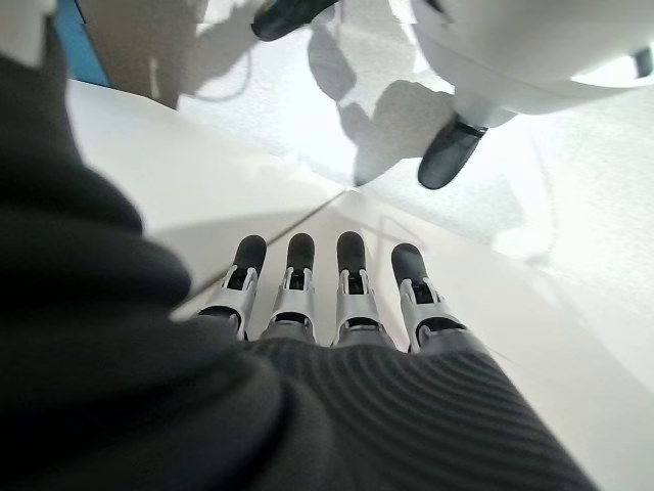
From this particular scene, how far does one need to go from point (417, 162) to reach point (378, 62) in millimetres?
183

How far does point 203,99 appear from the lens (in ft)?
1.954

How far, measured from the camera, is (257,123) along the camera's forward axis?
0.589 m

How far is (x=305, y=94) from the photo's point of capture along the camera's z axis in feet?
1.812

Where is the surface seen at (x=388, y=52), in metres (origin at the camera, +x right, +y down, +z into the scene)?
(0.144, -0.321, 0.502)

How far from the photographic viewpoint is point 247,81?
56.5cm

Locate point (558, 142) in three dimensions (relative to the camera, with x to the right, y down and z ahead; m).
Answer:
(0.429, -0.175, 0.505)

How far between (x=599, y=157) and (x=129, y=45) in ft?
2.839

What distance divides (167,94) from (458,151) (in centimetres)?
56.3

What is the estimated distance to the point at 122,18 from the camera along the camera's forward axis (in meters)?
0.575

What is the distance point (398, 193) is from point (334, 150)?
15.0 centimetres

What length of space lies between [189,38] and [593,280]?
0.852 metres

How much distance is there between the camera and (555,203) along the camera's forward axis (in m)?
0.527

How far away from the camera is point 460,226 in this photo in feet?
1.905

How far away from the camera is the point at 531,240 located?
1.811 feet

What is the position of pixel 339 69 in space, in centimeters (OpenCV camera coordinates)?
(6.7, -30.9, 52.7)

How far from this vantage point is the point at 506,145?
1.733 feet

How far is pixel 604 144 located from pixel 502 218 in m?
0.184
